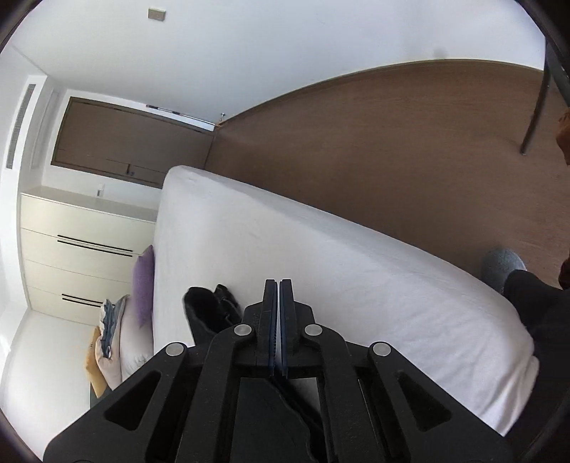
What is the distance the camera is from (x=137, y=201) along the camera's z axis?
8.156 ft

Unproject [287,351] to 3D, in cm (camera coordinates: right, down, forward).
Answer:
(0.3, 4.4, 7.4)

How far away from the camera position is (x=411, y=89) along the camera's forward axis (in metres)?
0.623

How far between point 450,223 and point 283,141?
1.072 meters

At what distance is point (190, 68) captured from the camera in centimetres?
120.0

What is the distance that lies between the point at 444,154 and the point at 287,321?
0.737 meters

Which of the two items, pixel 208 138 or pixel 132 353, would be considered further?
pixel 208 138

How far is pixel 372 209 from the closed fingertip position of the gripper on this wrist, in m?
0.703

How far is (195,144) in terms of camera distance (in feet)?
8.697

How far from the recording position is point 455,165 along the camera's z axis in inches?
19.37

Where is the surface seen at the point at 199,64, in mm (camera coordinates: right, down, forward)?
(-554, -1175, 1126)

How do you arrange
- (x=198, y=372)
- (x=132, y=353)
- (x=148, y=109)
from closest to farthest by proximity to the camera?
(x=198, y=372) < (x=132, y=353) < (x=148, y=109)

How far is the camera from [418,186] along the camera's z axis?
59.9 centimetres

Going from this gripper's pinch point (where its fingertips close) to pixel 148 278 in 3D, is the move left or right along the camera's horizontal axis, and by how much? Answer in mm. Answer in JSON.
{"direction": "left", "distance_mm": 646}

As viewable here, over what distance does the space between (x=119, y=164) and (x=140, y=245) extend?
113.7 cm

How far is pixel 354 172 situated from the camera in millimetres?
825

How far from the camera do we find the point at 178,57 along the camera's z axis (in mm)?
1023

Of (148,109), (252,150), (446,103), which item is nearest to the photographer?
(446,103)

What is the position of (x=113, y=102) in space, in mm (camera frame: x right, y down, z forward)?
(-2121, -1667, 1837)

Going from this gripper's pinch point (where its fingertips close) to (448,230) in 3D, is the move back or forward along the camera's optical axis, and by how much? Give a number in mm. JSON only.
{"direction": "forward", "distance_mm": 372}

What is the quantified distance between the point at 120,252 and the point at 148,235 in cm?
42.6

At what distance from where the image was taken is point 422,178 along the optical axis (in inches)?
23.15

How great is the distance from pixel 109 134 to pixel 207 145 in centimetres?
140.4

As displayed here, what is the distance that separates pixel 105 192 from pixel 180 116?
1.419 metres

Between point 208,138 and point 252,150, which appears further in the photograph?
point 208,138

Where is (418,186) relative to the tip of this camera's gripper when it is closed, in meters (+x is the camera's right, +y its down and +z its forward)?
(0.449, -0.186, 0.468)

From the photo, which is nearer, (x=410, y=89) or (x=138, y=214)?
(x=410, y=89)
